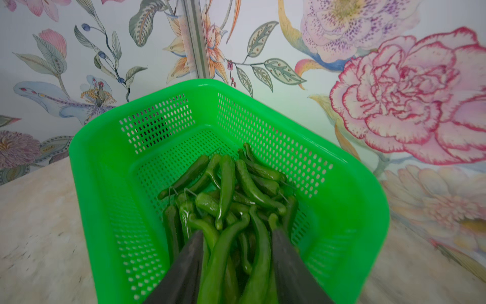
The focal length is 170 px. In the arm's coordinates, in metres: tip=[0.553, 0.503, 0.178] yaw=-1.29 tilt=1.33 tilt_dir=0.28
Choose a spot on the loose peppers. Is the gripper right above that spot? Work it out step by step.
Loose peppers: pixel (226, 184)
Where the gripper would land: (240, 284)
Offset right in the image ≈ -0.015 m
Offset up in the image ≈ 0.088 m
Image right, in the arm's axes = (cos(yaw), sin(yaw)) = (cos(-1.29), sin(-1.29)) = (0.277, -0.961)
Image up, in the arm's axes = (-sin(yaw), cos(yaw)) = (0.961, 0.277)
Move = offset right × image right + offset up × image up = -0.015 × (0.277, -0.961) + 0.088 × (0.961, 0.277) = (0.080, 0.039) m
Goal = tip + move = (0.553, 0.503) + (0.080, 0.039) = (0.633, 0.542) m
Distance to move = √(0.080² + 0.039²) = 0.089 m
Lined up (within 0.02 m)? 0.089 ≥ 0.02, so no
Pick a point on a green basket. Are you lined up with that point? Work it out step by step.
Green basket: pixel (100, 184)
Where the gripper would land: (240, 284)
Offset right in the image ≈ -0.174 m
Offset up in the image ≈ 0.091 m
Image right, in the arm's axes = (cos(yaw), sin(yaw)) = (cos(-1.29), sin(-1.29)) = (0.277, -0.961)
Image up, in the arm's axes = (-sin(yaw), cos(yaw)) = (0.961, 0.277)
Move = offset right × image right + offset up × image up = -0.174 × (0.277, -0.961) + 0.091 × (0.961, 0.277) = (0.039, 0.192) m
Goal = tip + move = (0.553, 0.503) + (0.039, 0.192) = (0.592, 0.695) m
Distance to move = √(0.039² + 0.192²) = 0.196 m
Lined up (within 0.02 m)? 0.196 ≥ 0.02, so no
